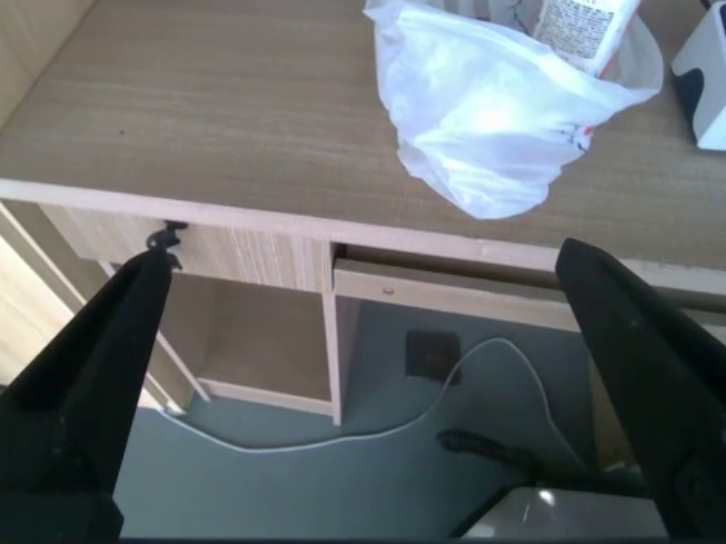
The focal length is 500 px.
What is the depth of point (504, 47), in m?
0.316
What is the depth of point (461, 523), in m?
0.903
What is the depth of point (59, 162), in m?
0.439
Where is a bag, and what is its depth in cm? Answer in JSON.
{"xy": [497, 110], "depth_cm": 33.2}
